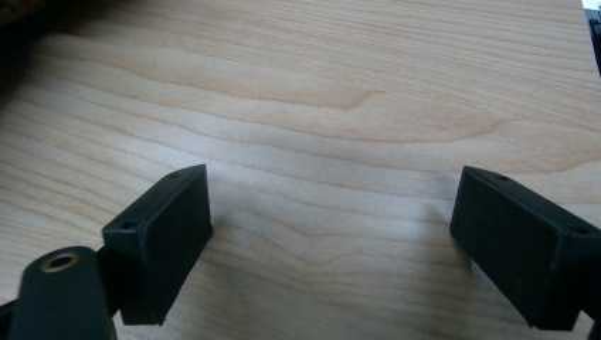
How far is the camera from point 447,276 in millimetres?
97

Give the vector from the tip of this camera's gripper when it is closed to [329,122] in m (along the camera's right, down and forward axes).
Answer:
(0.003, -0.025, 0.011)

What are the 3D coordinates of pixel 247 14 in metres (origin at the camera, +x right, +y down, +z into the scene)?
(-0.026, -0.077, 0.153)

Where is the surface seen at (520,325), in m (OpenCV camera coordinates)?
(0.065, 0.046, 0.091)

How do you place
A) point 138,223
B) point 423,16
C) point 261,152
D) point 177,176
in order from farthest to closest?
point 423,16 > point 261,152 > point 177,176 > point 138,223

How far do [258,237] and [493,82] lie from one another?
11.8cm

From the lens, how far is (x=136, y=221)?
0.061 meters

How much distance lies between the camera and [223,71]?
13.6 cm

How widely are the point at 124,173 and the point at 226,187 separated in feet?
0.129

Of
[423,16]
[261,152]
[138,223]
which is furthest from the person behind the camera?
[423,16]

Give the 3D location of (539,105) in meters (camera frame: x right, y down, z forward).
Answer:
(0.098, -0.026, 0.125)

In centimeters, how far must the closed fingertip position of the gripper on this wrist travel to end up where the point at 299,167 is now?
1.2

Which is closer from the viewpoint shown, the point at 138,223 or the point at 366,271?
the point at 138,223

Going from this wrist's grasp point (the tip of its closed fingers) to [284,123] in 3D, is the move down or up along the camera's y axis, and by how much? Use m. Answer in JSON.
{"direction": "up", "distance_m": 0.025}

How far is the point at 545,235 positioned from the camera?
60 millimetres

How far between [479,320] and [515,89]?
0.312 ft

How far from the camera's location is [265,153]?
0.386 feet

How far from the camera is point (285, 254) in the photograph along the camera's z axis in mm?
101

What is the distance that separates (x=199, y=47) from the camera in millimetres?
143

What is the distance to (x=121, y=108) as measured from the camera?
0.128 meters

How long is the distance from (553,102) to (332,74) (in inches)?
3.61

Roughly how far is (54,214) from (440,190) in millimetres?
137

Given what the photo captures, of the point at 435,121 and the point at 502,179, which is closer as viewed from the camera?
the point at 502,179

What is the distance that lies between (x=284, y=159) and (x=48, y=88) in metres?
0.109

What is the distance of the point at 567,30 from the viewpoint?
0.477 ft

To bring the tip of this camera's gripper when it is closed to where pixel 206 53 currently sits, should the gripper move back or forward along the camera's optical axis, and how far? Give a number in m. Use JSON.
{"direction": "forward", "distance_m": 0.029}

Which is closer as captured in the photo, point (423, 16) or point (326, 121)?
point (326, 121)
